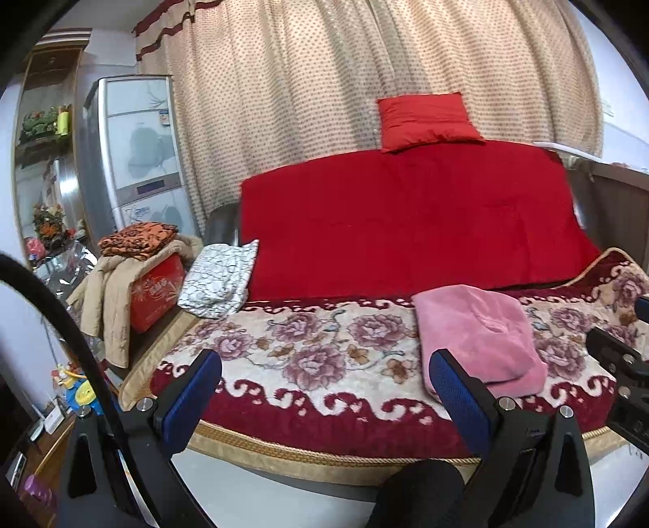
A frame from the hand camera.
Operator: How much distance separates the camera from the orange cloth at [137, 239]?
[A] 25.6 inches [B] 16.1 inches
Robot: A
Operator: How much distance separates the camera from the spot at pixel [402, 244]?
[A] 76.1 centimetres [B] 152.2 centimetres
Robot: A
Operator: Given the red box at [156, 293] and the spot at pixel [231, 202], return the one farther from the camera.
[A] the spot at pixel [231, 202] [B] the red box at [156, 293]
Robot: A
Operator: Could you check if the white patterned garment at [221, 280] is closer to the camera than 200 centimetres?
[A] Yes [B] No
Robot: A
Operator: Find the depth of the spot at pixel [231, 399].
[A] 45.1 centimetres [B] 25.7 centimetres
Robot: A
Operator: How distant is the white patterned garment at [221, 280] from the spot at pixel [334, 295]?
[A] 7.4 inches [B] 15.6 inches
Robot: B
